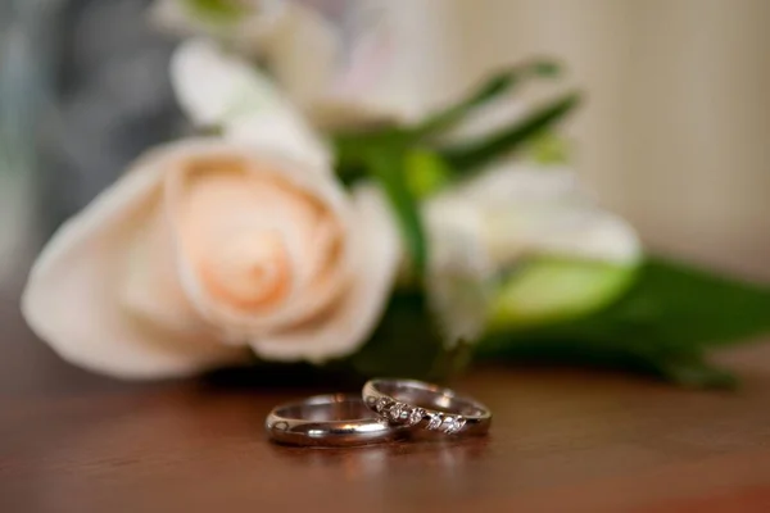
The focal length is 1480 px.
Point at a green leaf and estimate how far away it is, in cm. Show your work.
Location: (485, 95)
Endpoints: (412, 135), (552, 60)
Size in pixels = √((552 - 412)² + (135 - 60)²) = 159 px
Actual size ≈ 3.4 cm
Distance from the camera = focal length · actual size / size in pixels = 1480 · 3.4 / 159 = 31.6 cm
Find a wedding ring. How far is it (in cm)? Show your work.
Location: (329, 422)
Endpoints: (266, 420), (402, 430)
Size in pixels = √((402 - 266)² + (430 - 420)²) = 136 px
Actual size ≈ 2.2 cm
Distance from the camera = focal length · actual size / size in pixels = 1480 · 2.2 / 136 = 23.9 cm
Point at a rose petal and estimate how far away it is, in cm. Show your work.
Location: (96, 289)
Endpoints: (91, 204), (135, 376)
Size in pixels = √((135 - 91)² + (376 - 204)²) = 178 px
Actual size ≈ 3.2 cm
Distance from the camera = focal length · actual size / size in pixels = 1480 · 3.2 / 178 = 26.6 cm
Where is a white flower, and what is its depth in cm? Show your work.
Location: (218, 245)
Endpoints: (26, 317), (372, 189)
Size in pixels = √((372 - 26)² + (317 - 189)²) = 369 px
Actual size ≈ 6.7 cm
Distance from the camera = focal length · actual size / size in pixels = 1480 · 6.7 / 369 = 26.9 cm
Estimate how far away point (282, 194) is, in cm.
26.9
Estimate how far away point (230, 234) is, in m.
0.264
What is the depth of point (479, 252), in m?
0.289
